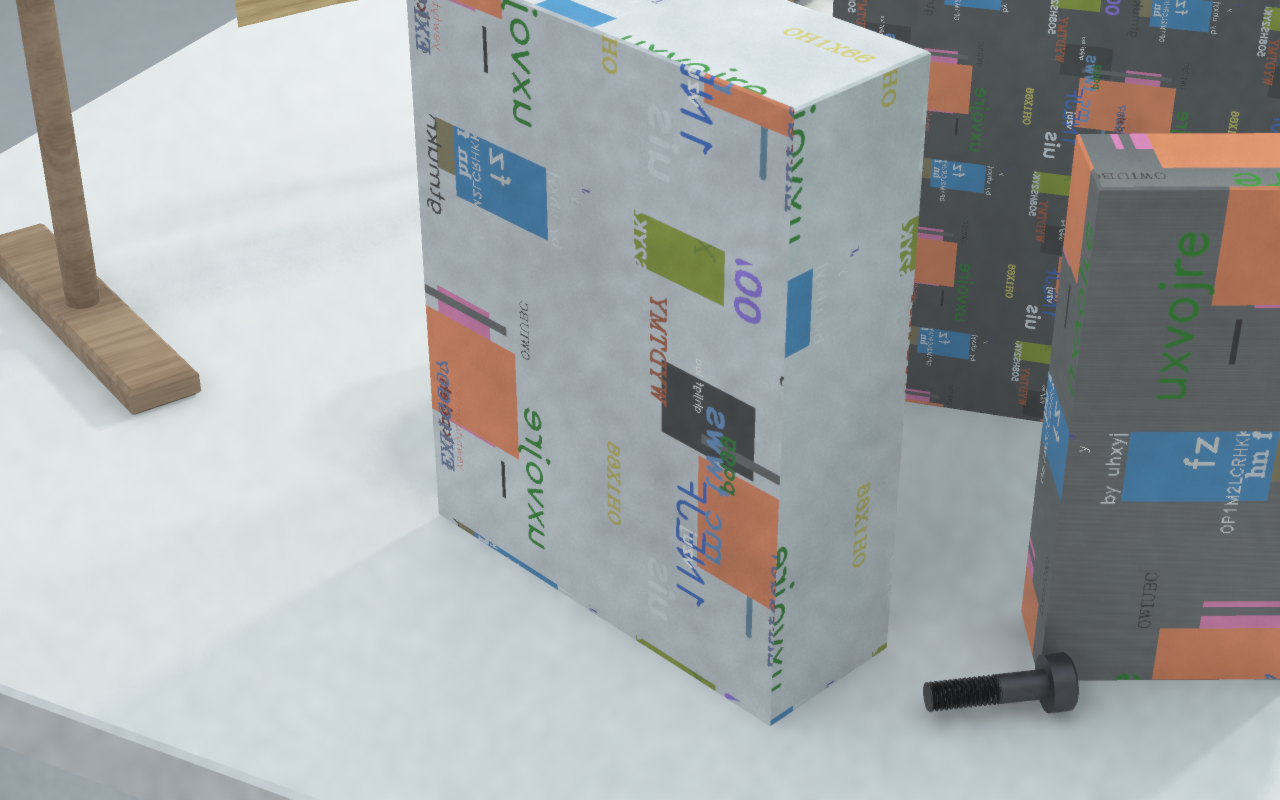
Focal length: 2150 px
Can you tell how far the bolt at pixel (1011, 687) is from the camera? 686 mm
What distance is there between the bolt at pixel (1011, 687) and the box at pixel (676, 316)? 164 mm
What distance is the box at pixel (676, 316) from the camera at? 645 mm
